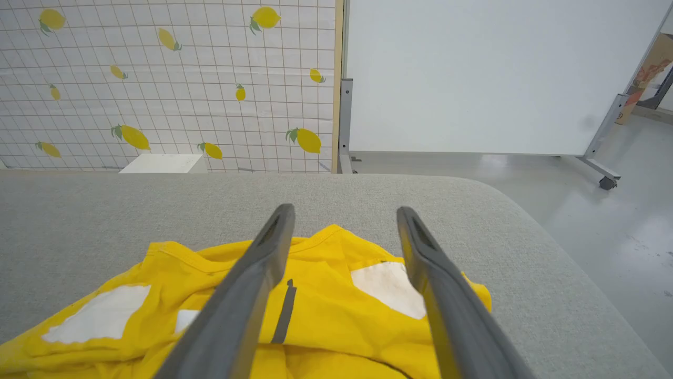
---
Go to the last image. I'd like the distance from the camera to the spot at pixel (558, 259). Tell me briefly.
About 12.1 in from the camera.
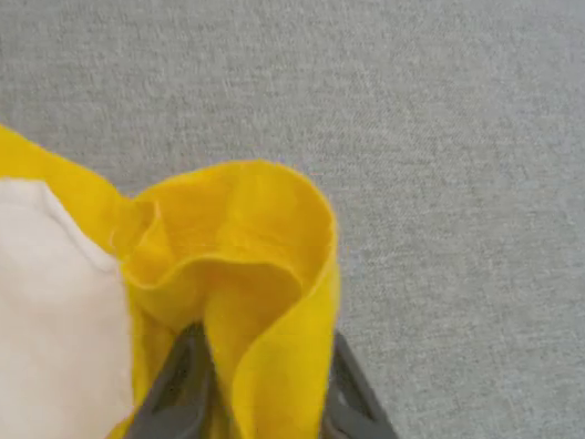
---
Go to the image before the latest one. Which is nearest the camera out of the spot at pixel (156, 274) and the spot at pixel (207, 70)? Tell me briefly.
That would be the spot at pixel (156, 274).
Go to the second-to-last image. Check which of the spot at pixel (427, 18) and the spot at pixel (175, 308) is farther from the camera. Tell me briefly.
The more distant is the spot at pixel (427, 18).
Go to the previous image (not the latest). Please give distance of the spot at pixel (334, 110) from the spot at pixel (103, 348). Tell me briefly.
About 29.4 in, straight-line.
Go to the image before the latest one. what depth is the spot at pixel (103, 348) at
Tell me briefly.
Somewhere near 6.6 in.
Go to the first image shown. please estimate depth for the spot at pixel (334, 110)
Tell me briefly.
About 31.9 in from the camera.
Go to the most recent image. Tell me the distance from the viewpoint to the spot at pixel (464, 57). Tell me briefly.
It's roughly 7.7 in from the lens.
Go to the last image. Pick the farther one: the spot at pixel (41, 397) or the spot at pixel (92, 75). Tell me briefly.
Probably the spot at pixel (92, 75).
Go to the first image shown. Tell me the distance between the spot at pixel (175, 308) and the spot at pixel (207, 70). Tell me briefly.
That's roughly 28.6 in.
